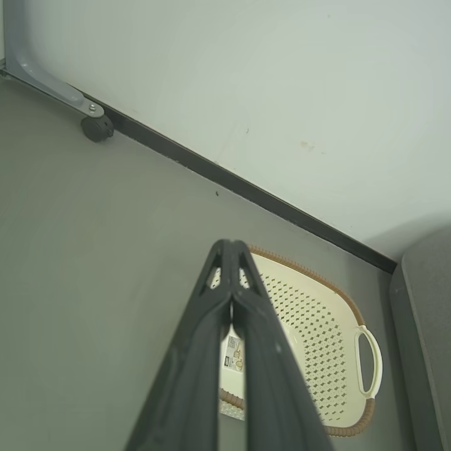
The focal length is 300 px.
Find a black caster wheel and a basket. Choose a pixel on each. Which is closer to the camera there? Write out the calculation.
Black caster wheel: at (96, 126), depth: about 65.4 cm
Basket: at (319, 315), depth: about 58.6 cm
Compare the depths: 58.6 < 65.4
Closer to the camera: basket
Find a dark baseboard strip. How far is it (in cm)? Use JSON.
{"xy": [129, 127], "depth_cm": 72.0}
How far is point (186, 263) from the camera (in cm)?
61.7
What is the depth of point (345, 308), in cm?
55.1
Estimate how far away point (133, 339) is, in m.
0.49
